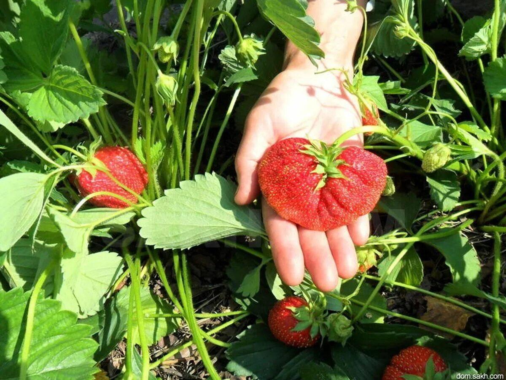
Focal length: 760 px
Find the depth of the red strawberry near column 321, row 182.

I'd say 56.0 centimetres.

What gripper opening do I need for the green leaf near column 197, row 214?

Looks like 5.3 centimetres.

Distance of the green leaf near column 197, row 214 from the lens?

Close to 60.0 centimetres.

